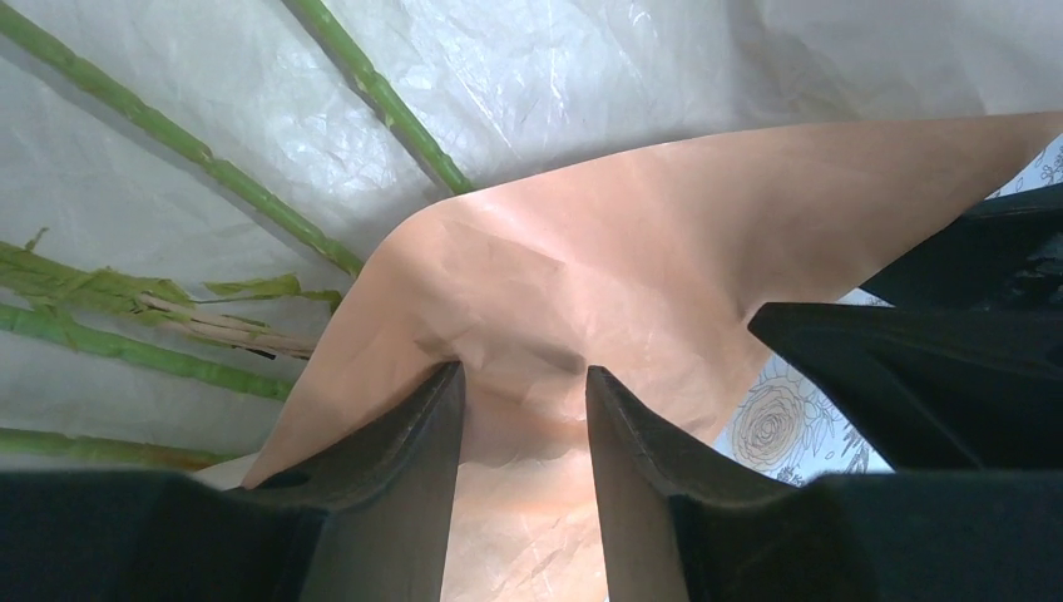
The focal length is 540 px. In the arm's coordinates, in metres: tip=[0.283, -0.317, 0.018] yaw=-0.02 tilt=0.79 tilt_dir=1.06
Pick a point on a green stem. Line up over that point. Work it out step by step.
Green stem: at (38, 43)
Where the gripper would land: (524, 373)
Error right in the image ≈ -0.098 m
Error up in the image ≈ 0.076 m
Image right, in the arm's axes = (cos(yaw), sin(yaw)) = (cos(-0.02), sin(-0.02)) = (1.000, -0.020)
Image up, in the arm's axes = (-sin(yaw), cos(yaw)) = (0.020, 1.000)
Move = error right × image right + error up × image up = -0.098 × (1.000, -0.020) + 0.076 × (0.020, 1.000) = (-0.096, 0.078) m
Goal = tip + move = (0.283, -0.317) + (-0.096, 0.078) = (0.187, -0.239) m
Distance to move = √((-0.096)² + 0.078²) = 0.124 m
Lined up to begin with (within 0.02 m)? 0.124 ≥ 0.02, so no
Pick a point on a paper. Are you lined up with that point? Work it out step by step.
Paper: at (611, 262)
Where the gripper would land: (524, 373)
Error right in the image ≈ 0.025 m
Error up in the image ≈ 0.030 m
Image right, in the arm's axes = (cos(yaw), sin(yaw)) = (cos(-0.02), sin(-0.02)) = (1.000, -0.020)
Image up, in the arm's axes = (-sin(yaw), cos(yaw)) = (0.020, 1.000)
Move = error right × image right + error up × image up = 0.025 × (1.000, -0.020) + 0.030 × (0.020, 1.000) = (0.026, 0.029) m
Goal = tip + move = (0.283, -0.317) + (0.026, 0.029) = (0.309, -0.288) m
Distance to move = √(0.026² + 0.029²) = 0.039 m
Lined up (within 0.02 m)? 0.039 ≥ 0.02, so no
